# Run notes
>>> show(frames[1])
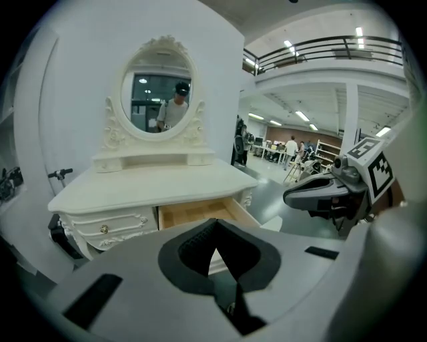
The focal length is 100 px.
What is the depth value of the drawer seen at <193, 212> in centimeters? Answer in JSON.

{"result_cm": 43.8}

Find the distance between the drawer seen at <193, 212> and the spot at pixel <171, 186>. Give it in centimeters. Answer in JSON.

{"result_cm": 16.2}

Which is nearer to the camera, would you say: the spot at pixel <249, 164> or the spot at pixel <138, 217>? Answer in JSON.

{"result": "spot at pixel <138, 217>"}

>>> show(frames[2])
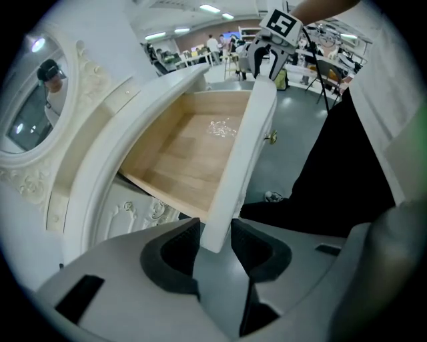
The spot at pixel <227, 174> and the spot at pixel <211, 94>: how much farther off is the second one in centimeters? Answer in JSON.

{"result_cm": 15.3}

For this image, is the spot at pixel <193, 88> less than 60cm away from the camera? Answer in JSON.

{"result": true}

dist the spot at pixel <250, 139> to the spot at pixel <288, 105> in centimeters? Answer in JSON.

{"result_cm": 170.6}

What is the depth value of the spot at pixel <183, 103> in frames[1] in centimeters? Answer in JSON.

{"result_cm": 57.3}

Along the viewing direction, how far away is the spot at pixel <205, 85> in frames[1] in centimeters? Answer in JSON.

{"result_cm": 57.8}

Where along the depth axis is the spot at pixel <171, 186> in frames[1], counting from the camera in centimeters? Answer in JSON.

{"result_cm": 37.2}

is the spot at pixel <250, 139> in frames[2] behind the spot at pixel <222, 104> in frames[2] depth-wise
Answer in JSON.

{"result": false}

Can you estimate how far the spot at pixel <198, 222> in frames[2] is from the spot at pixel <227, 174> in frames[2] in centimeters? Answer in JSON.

{"result_cm": 5.6}

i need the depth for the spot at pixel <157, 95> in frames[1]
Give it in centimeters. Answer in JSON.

{"result_cm": 49.1}

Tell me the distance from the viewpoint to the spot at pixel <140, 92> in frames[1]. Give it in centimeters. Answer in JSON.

{"result_cm": 43.3}

